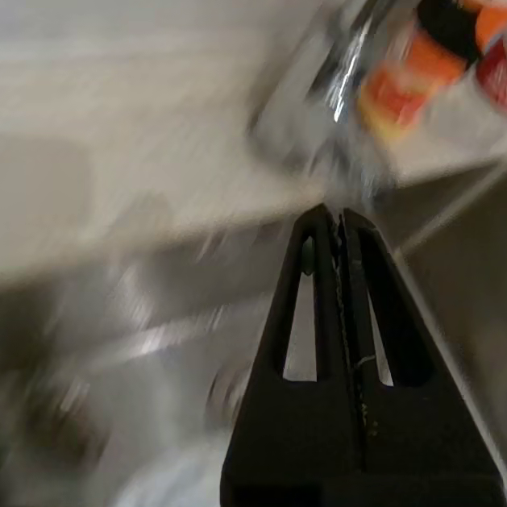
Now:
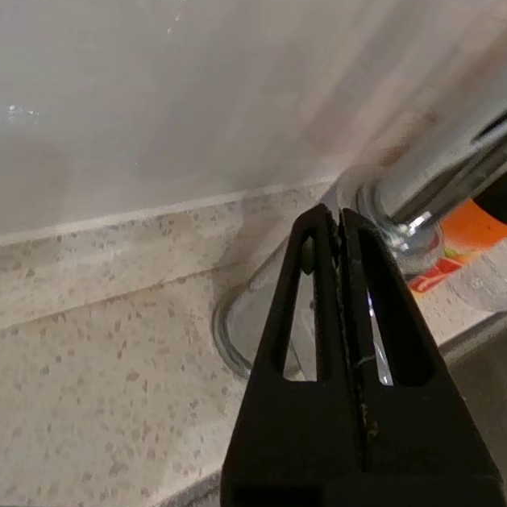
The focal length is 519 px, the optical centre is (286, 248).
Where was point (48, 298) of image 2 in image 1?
[143, 89]
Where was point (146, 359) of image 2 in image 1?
[201, 137]
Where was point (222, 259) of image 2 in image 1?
[254, 85]
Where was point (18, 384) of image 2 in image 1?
[126, 136]
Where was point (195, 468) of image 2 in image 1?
[229, 201]
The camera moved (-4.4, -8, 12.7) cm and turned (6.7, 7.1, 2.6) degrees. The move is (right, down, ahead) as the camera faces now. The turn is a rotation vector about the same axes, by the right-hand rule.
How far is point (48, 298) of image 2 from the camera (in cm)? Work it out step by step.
Match in image 1: (143, 89)
Lens distortion: small
With the camera's turn undone = (143, 89) rotated by (-6.7, -7.1, -2.6) degrees = (70, 156)
Parallax in y = 156 − 298 = -142 px
Pixels from centre = 156 − 248 = -92 px
Depth = (focal length × move down − pixels from centre × move ahead) ÷ parallax = (519 × (-8) − (-92) × 12.7) ÷ (-142) = (-4152 − (-1168.4)) ÷ (-142) = -2983.6 ÷ (-142) = 21.0 cm
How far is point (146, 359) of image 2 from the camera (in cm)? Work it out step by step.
Match in image 1: (201, 137)
Lens distortion: small
With the camera's turn undone = (201, 137) rotated by (-6.7, -7.1, -2.6) degrees = (132, 202)
Parallax in y = 202 − 359 = -157 px
Pixels from centre = 202 − 248 = -46 px
Depth = (focal length × move down − pixels from centre × move ahead) ÷ parallax = (519 × (-8) − (-46) × 12.7) ÷ (-157) = (-4152 − (-584.2)) ÷ (-157) = -3567.8 ÷ (-157) = 22.7 cm
